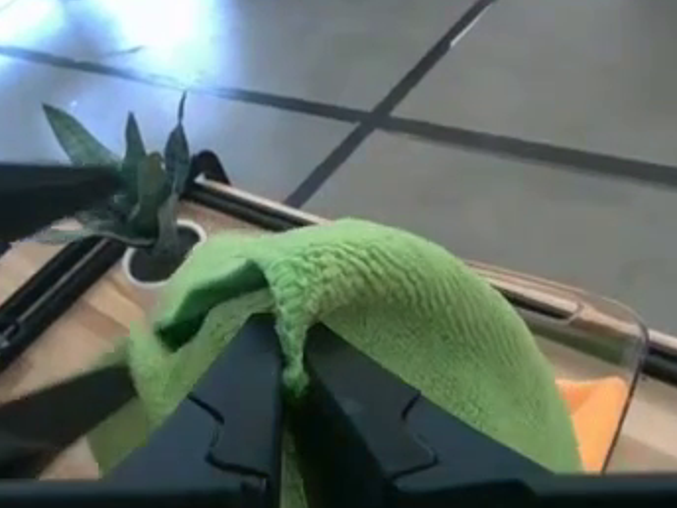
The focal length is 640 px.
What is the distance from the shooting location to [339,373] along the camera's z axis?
83 mm

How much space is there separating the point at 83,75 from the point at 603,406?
11.488 ft

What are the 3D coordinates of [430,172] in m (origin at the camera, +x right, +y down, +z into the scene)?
(0.282, -0.264, 2.119)

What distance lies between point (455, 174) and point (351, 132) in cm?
46.8

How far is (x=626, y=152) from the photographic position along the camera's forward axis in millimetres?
1976

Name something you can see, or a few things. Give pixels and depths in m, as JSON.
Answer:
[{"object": "orange towel", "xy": [589, 412], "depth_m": 0.448}]

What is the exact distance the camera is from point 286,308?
0.317ft

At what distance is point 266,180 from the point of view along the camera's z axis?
230.5 cm

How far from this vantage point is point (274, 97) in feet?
8.798

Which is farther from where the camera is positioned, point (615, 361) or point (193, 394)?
point (615, 361)

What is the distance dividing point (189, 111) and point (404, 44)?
3.172ft

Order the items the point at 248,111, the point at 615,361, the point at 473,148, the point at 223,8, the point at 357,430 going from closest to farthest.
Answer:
1. the point at 357,430
2. the point at 615,361
3. the point at 473,148
4. the point at 248,111
5. the point at 223,8

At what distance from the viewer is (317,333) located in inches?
3.82

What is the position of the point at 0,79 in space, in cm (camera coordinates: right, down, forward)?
(-209.8, -108.6, 366.0)

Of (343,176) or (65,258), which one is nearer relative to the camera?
(65,258)

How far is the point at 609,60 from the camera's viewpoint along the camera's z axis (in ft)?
7.527

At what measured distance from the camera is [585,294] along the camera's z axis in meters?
0.567

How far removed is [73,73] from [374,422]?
3.832m
